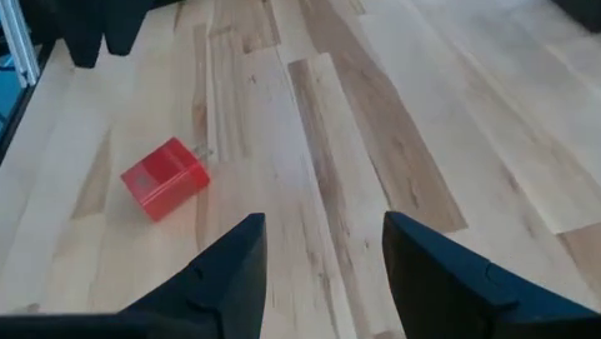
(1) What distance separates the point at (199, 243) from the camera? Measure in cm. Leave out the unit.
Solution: 30
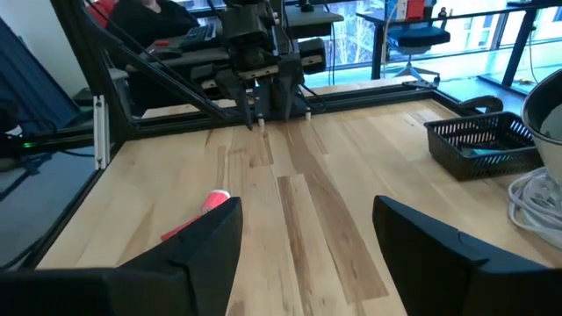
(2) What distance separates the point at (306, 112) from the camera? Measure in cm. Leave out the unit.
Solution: 64
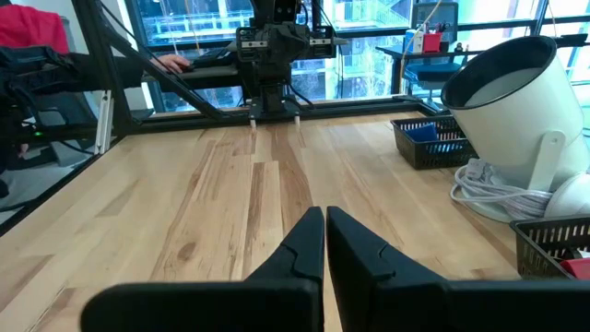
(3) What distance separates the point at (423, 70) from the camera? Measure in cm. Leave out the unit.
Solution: 285
